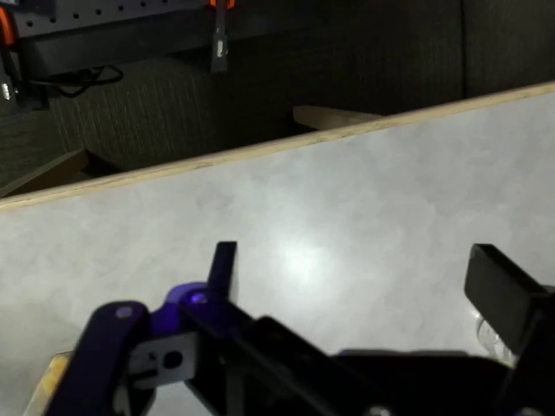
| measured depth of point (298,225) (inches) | 23.5 |
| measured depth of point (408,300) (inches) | 26.3 |
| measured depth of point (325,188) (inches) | 23.3 |
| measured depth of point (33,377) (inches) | 22.4 |
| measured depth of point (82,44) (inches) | 20.2 |
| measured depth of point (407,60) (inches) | 57.0 |
